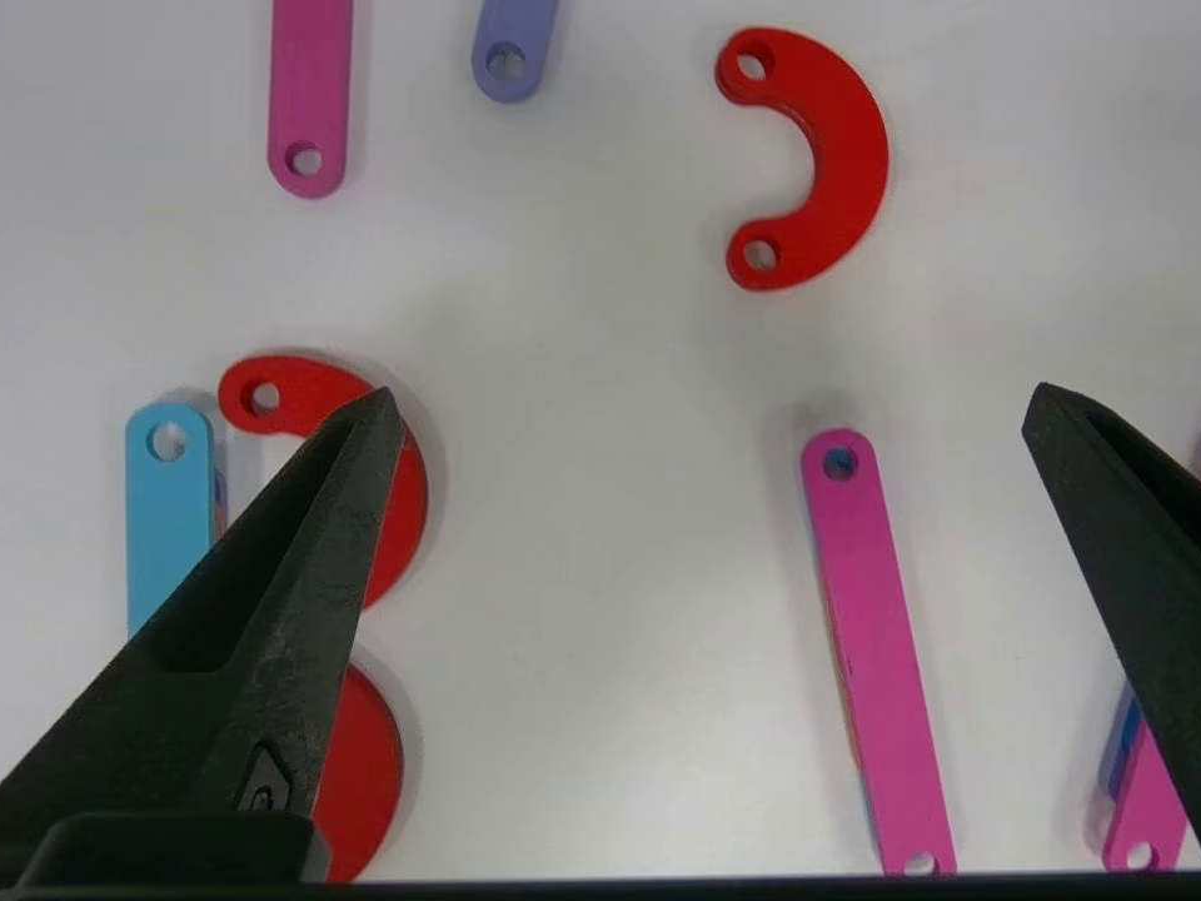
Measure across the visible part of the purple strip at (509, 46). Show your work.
Actual span ≈ 1.9 cm
Opposite edges: (475, 39), (547, 55)
Span in the image = √((547 - 475)² + (55 - 39)²) = 74 px
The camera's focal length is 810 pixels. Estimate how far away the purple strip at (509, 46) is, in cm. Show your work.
Depth = focal length × actual span / span in the image = 810 × 1.9 / 74 = 20.8 cm
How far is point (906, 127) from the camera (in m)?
0.22
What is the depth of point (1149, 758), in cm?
21.9
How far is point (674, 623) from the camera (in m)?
0.22
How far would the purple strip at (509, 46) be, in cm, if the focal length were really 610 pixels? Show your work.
Depth = focal length × actual span / span in the image = 610 × 1.9 / 74 = 15.7 cm
